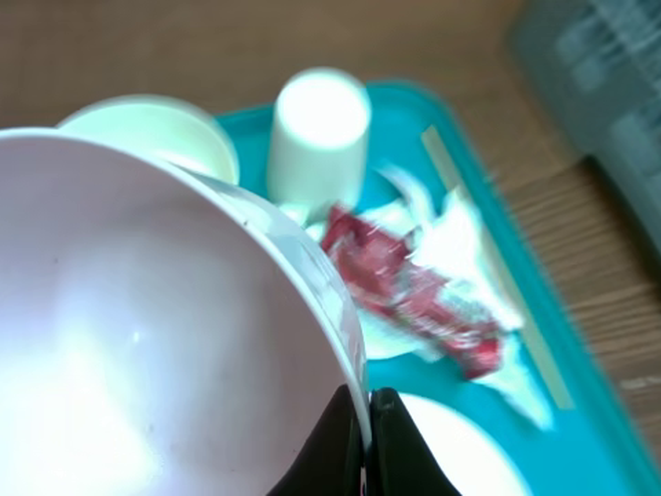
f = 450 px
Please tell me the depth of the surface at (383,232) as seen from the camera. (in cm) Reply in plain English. The distance from the camera to the surface at (383,232) is 28.5 cm.
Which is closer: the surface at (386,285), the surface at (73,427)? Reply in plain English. The surface at (386,285) and the surface at (73,427) differ in depth, and the closer of them is the surface at (73,427).
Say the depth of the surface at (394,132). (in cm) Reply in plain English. In camera coordinates, the surface at (394,132) has a depth of 37.3 cm.
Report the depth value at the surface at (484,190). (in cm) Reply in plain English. Along the camera's viewing axis, the surface at (484,190) is 34.7 cm out.
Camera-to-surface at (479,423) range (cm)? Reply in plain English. The z-distance from the camera to the surface at (479,423) is 28.5 cm.
